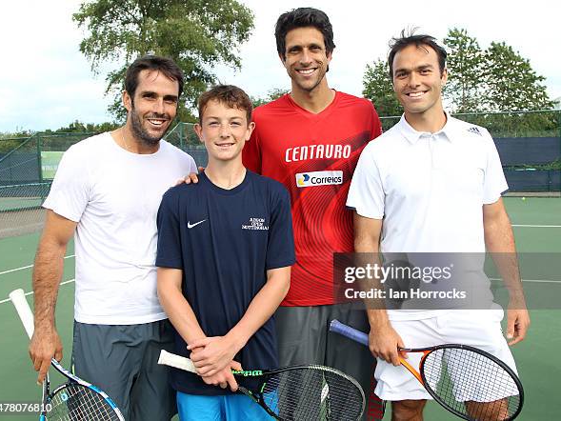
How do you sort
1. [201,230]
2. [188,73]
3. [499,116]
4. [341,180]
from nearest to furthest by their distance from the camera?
[201,230], [341,180], [499,116], [188,73]

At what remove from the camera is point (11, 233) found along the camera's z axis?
1175 centimetres

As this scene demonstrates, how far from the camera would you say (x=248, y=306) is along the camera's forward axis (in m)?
2.25

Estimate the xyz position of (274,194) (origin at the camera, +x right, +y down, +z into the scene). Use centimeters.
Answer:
(-2, -6, 229)

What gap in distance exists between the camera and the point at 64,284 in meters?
7.01

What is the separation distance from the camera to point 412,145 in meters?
2.43

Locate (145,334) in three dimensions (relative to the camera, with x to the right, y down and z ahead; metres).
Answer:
(-0.56, 0.52, 2.44)

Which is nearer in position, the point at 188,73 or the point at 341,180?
the point at 341,180

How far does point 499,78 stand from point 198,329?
32.1 meters

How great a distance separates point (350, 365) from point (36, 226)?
37.5 feet

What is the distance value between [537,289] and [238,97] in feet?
16.3

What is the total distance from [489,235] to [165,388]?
61.9 inches

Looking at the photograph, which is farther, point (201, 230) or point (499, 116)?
point (499, 116)

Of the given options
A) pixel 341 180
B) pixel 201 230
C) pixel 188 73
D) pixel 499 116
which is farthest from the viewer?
pixel 188 73

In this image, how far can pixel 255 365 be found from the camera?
7.45 ft

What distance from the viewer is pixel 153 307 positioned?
8.00 ft

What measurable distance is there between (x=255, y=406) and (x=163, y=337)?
497 mm

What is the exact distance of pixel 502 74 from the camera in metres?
31.0

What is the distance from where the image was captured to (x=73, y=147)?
7.88 feet

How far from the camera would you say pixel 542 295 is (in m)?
5.89

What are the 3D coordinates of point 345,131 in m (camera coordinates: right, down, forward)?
(0.29, -0.35, 2.65)

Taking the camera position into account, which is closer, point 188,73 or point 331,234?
point 331,234

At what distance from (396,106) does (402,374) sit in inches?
1321
